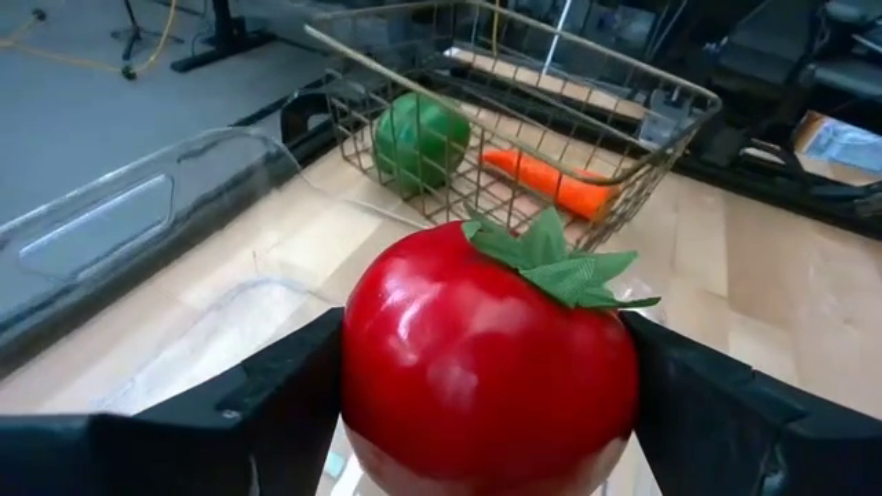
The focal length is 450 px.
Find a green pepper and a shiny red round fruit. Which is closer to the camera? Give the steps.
Green pepper: at (421, 138), depth ≈ 37.0 cm
Shiny red round fruit: at (483, 358), depth ≈ 7.9 cm
Comparison: 7.9 < 37.0
Closer: shiny red round fruit
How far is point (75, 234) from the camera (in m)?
0.30
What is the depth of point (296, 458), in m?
0.07
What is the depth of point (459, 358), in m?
0.08
